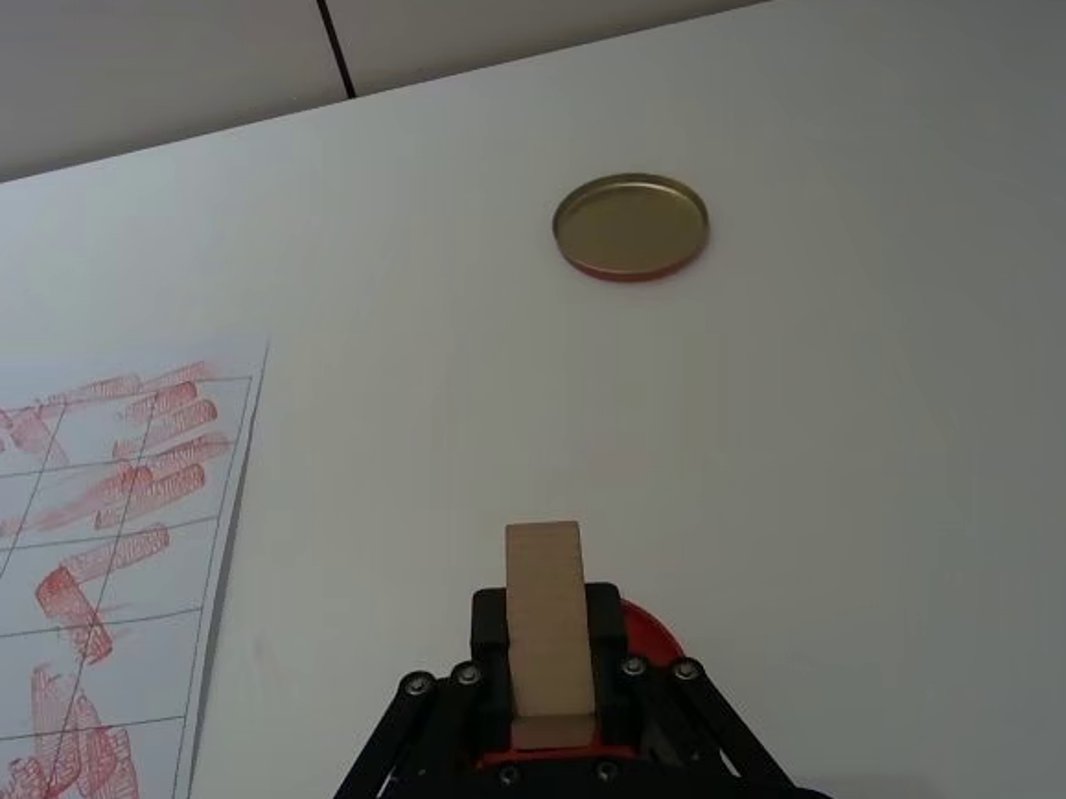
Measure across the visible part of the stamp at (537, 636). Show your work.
Actual size ≈ 1.7 cm
Edge pixels: (508, 638), (587, 635)
Size in pixels = √((587 - 508)² + (638 - 635)²) = 79 px
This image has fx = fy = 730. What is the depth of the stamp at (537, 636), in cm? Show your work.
Distance from the camera = focal length × actual size / size in pixels = 730 × 1.7 / 79 = 15.7 cm
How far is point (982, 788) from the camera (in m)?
0.18
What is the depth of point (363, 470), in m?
0.26
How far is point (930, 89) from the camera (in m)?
0.35
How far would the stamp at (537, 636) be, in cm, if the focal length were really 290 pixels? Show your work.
Distance from the camera = focal length × actual size / size in pixels = 290 × 1.7 / 79 = 6.2 cm
